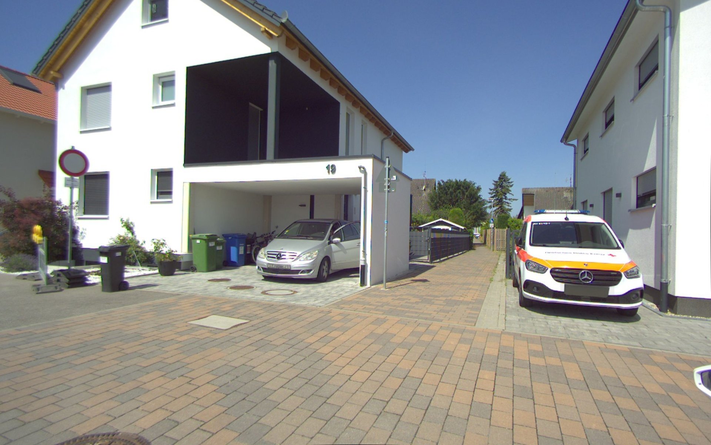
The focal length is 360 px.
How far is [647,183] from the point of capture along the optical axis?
26.2 ft

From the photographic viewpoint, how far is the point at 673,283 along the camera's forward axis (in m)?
6.37

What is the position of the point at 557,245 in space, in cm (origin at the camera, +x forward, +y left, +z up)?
(644, -352, -34)

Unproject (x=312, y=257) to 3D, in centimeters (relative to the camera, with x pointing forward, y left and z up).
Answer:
(874, 109, -75)

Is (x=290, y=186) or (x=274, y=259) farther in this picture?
(x=290, y=186)

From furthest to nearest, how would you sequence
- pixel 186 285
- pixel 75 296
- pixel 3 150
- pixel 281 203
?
pixel 3 150 → pixel 281 203 → pixel 186 285 → pixel 75 296

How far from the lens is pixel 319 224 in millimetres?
12056

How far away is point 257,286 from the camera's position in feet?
26.2

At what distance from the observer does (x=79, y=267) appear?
10.5 m

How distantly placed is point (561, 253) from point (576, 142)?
13.0 meters

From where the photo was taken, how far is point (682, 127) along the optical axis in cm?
636

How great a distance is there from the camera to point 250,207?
1406 centimetres

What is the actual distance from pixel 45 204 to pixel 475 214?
116ft

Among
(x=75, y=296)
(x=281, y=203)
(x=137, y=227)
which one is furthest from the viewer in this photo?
(x=281, y=203)

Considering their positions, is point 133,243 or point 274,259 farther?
point 133,243

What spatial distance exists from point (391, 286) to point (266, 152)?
4839 mm

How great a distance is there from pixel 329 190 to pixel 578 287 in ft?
29.6

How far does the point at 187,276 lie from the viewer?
9.24 metres

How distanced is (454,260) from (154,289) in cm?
1259

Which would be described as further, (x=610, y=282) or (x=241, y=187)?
(x=241, y=187)

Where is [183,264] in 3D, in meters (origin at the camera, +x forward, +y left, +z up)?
(11.07, 5.29, -1.14)

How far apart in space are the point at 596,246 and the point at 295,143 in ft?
36.0

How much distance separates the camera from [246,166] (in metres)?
10.0
